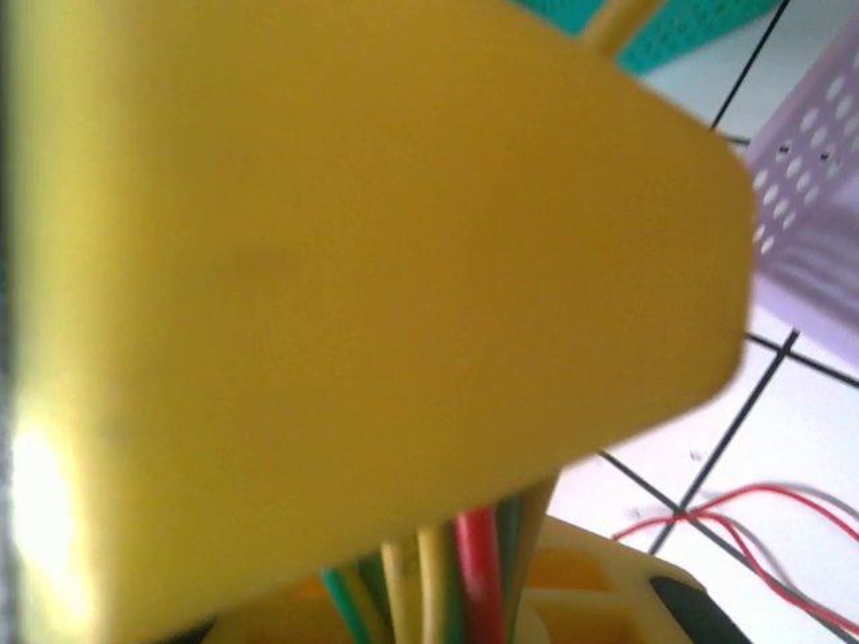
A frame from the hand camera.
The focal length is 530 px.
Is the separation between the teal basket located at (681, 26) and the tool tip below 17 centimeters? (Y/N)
N.

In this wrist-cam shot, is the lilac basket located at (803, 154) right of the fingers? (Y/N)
Y.

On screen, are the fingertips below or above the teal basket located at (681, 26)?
Below.

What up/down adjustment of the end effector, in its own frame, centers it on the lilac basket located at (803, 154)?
Up: 3.7 centimeters.

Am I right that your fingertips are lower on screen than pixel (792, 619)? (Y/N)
N.

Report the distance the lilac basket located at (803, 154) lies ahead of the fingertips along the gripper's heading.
17.7 centimeters.

